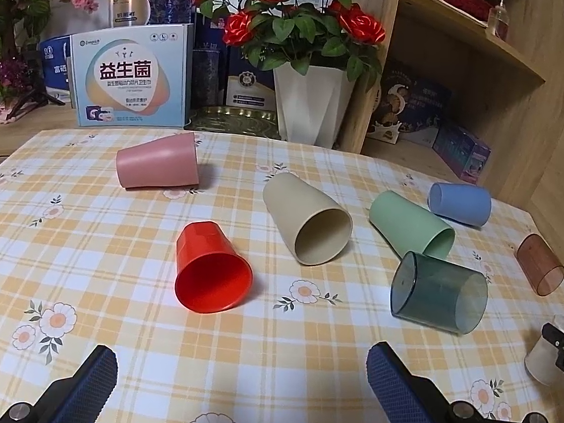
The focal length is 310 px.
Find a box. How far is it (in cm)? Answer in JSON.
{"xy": [131, 77], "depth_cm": 55.7}
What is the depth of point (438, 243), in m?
0.336
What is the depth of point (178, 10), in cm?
53.2
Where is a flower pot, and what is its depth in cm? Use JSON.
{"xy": [311, 102], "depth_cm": 51.0}
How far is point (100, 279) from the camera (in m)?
0.287
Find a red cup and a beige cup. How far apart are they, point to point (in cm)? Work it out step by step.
Red cup: pixel (215, 277), depth ≈ 29.0 cm
Beige cup: pixel (305, 211), depth ≈ 29.3 cm
Offset across the image ≈ 10.6 cm
Depth offset = 29.3 - 29.0 = 0.3 cm
Straight-line distance = √(offset across the image² + depth offset²) = √(10.6² + 0.3²) = 10.6 cm
